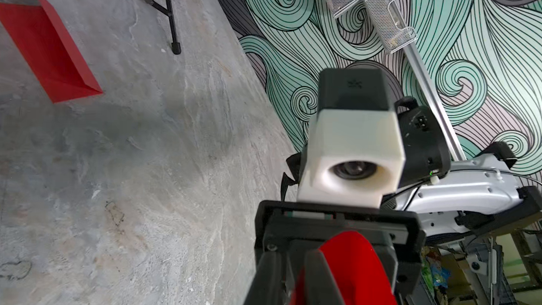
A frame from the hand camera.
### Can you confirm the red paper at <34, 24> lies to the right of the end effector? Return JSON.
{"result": false}

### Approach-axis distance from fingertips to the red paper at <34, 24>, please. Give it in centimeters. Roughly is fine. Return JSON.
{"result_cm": 26}

